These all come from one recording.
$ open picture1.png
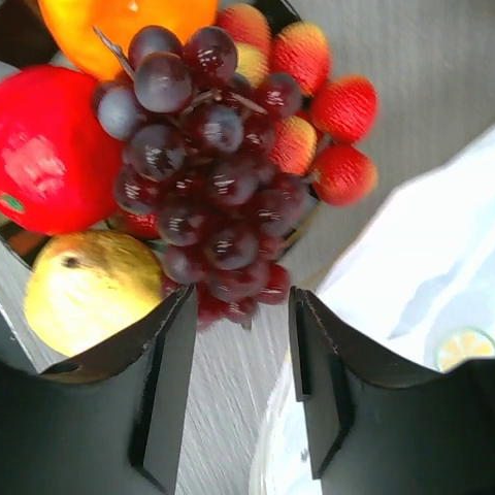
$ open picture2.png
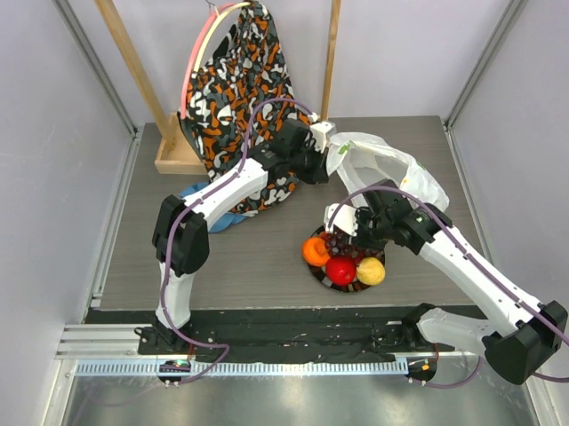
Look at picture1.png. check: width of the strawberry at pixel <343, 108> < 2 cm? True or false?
false
